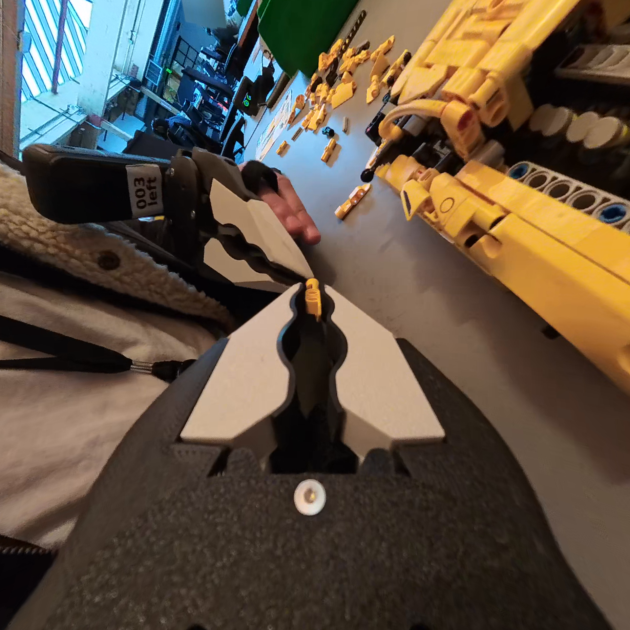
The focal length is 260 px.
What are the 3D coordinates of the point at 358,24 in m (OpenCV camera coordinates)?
(0.058, -0.392, 0.356)

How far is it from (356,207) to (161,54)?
6.976m

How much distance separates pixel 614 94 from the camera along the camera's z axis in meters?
0.084

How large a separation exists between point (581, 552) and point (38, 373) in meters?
0.300

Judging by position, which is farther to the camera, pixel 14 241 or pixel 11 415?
pixel 14 241

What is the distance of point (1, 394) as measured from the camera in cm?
16.9

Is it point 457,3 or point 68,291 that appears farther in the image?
point 68,291

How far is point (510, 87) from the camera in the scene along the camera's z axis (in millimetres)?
88

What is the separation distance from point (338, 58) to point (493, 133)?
1.335 ft

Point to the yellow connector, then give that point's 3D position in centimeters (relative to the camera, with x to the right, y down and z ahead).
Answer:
(312,298), at (-0.1, -0.8, 13.1)

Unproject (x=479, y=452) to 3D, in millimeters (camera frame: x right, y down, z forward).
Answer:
(38, 32, 60)

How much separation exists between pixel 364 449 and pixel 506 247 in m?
0.076

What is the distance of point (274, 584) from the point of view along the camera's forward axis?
0.131 feet

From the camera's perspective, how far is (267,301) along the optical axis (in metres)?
0.262

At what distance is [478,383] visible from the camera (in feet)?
0.387

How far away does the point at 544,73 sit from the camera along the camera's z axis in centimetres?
9.4

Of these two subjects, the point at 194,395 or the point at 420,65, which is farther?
the point at 420,65

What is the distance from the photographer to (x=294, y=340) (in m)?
0.108
